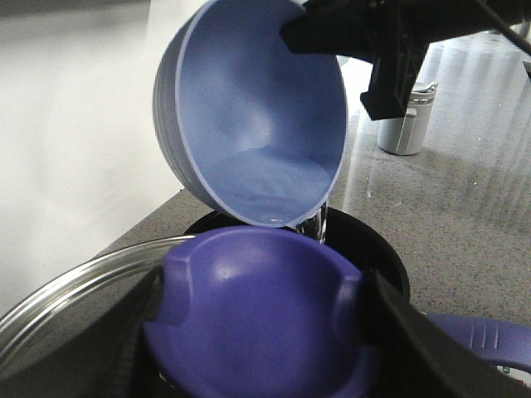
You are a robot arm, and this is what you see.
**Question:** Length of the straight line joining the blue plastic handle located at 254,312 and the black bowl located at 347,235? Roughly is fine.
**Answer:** 257 millimeters

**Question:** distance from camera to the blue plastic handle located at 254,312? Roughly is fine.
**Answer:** 121 millimeters

